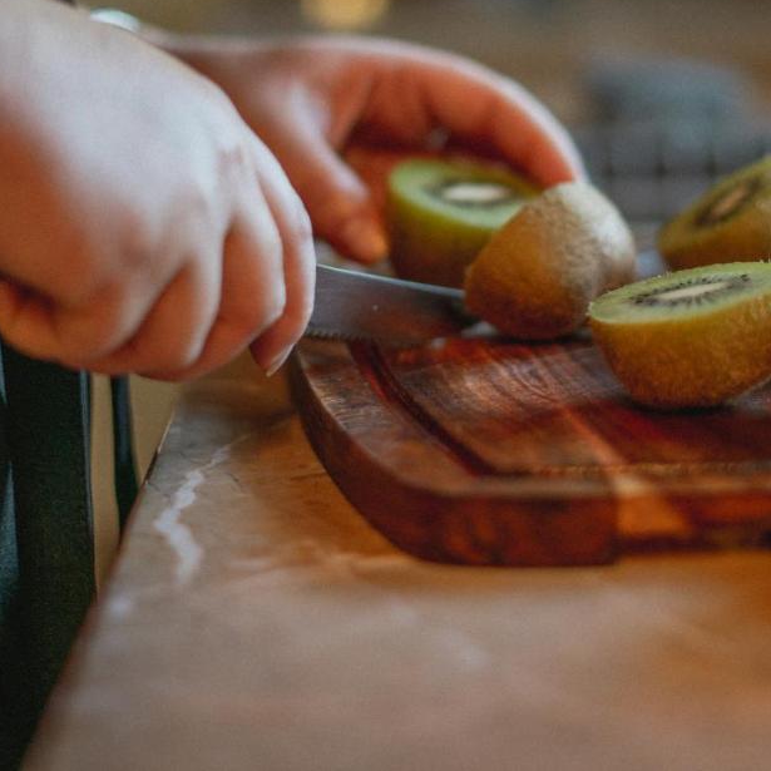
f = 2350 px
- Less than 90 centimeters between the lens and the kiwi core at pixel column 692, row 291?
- Yes.
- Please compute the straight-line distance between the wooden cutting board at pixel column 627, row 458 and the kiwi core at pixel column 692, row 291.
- About 5.8 centimeters.
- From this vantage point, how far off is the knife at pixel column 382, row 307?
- About 64.4 centimeters.
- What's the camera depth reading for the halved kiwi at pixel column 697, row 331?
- About 57.7 centimeters.
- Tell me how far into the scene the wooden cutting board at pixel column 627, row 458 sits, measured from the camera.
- About 56.4 centimeters.
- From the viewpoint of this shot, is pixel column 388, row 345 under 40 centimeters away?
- No.
